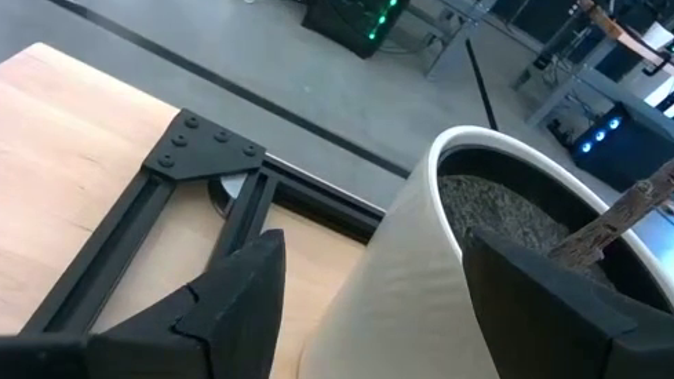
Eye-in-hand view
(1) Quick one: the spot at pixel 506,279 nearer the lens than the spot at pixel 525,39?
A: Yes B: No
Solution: A
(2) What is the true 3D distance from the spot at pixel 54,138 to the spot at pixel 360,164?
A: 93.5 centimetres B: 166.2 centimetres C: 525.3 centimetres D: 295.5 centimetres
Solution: B
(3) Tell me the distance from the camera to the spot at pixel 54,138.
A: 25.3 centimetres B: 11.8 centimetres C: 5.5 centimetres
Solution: A
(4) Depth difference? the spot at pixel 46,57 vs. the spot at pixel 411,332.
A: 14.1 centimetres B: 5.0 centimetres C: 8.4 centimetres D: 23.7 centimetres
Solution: A
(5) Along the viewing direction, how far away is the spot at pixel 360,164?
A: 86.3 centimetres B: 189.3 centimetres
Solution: B
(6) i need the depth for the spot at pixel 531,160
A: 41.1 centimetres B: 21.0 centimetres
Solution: B
